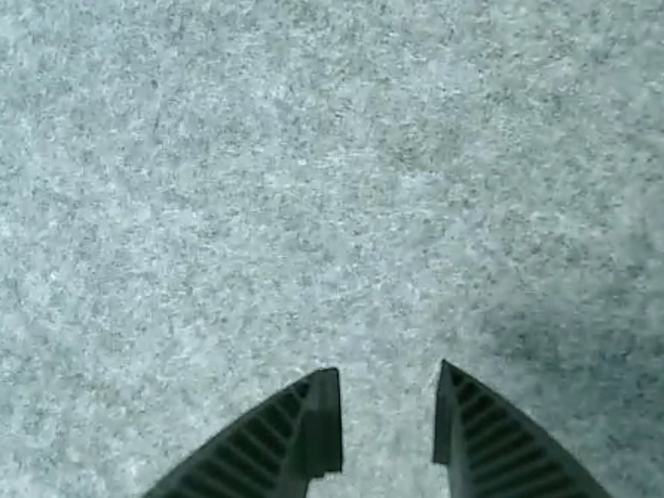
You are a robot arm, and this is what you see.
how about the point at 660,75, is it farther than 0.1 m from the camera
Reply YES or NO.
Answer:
YES
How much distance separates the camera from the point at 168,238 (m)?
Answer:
I'd say 0.202 m.
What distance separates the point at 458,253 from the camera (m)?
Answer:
Maybe 0.174 m.
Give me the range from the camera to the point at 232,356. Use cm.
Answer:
Looks like 19.2 cm.
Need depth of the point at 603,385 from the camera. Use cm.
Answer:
Looks like 16.1 cm.
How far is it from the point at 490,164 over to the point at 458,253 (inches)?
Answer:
I'd say 1.0 in.
